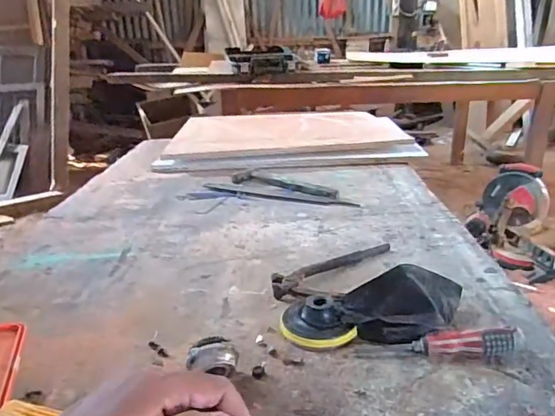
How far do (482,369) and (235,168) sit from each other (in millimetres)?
905

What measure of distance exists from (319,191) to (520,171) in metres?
1.701

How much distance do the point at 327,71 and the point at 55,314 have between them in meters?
2.376

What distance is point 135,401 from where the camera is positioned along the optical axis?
0.287m

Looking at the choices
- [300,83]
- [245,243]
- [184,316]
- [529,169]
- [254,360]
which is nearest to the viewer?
[254,360]

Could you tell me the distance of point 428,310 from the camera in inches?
19.93

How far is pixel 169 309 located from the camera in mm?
609

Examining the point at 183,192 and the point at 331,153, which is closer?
the point at 183,192

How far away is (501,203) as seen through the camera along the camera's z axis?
2313mm

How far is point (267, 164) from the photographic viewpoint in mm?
1268

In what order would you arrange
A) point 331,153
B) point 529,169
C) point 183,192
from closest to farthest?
point 183,192, point 331,153, point 529,169

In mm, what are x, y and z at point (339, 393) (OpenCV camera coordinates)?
(60, 179, 448)

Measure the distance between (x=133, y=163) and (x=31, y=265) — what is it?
58.3cm

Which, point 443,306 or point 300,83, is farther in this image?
point 300,83

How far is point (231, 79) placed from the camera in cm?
262.1

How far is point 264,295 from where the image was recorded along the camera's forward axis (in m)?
0.632

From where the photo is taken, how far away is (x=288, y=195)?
102.4 centimetres

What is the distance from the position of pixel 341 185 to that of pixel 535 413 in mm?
698

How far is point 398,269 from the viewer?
20.74 inches

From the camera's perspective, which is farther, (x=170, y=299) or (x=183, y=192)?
(x=183, y=192)

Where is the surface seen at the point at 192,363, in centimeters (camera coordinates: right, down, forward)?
(-8.1, 15.0, 46.0)

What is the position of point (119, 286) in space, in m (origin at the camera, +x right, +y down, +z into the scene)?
(-0.222, 0.110, 0.680)

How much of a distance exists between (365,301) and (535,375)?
187 mm
